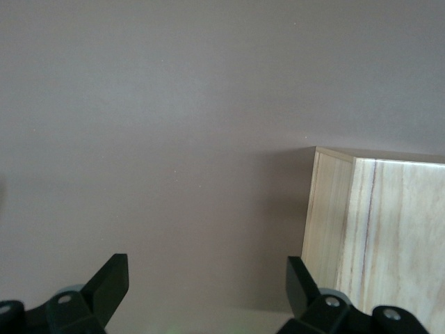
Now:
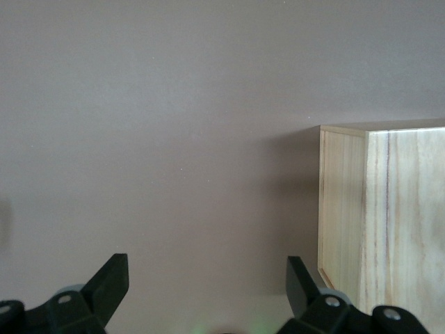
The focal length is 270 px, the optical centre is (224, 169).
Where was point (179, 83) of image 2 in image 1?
[183, 87]
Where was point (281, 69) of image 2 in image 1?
[284, 87]
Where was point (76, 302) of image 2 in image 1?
on the gripper
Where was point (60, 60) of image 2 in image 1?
[74, 51]
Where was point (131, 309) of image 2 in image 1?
hidden
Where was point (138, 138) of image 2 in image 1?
[137, 135]
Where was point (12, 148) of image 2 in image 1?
[15, 129]
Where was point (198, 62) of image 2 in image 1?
[205, 71]
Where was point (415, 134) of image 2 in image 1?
[401, 166]
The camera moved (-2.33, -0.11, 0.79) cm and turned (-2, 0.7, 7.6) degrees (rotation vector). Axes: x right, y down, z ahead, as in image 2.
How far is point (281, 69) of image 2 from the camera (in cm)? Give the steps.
In image 1: (284, 87)
Lens distortion: small
Without the rotation = (284, 87) rotated by (2, -0.7, -7.6) degrees = (269, 70)
Disparity in x = 269 - 281 = -12 px
Pixels from centre = 269 - 224 = 45 px
Depth = (focal length * move right - pixels from centre * move ahead) / disparity = (270 * (-2.33) - 45 * 0.79) / (-12) = (-629.1 - 35.55) / (-12) = -664.65 / (-12) = 55.4 cm
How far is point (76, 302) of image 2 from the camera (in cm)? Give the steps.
In image 1: it moves with the camera, so can't triangulate
Depth: about 10.2 cm
